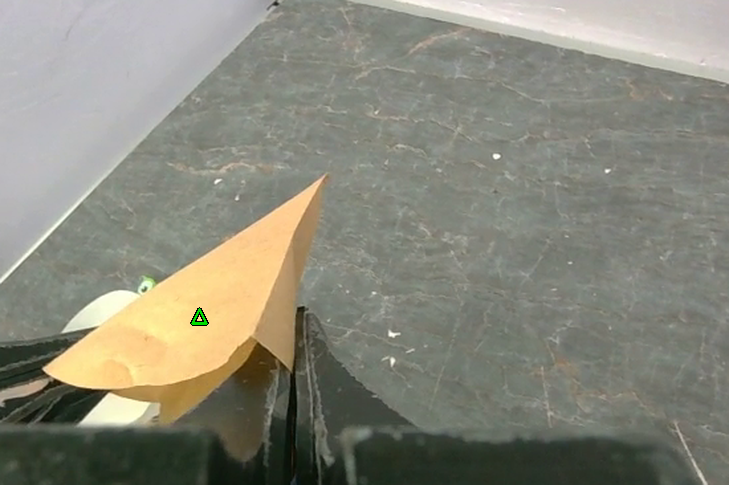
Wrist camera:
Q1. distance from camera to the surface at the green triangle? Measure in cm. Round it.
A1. 13cm

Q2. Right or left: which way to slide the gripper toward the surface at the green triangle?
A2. left

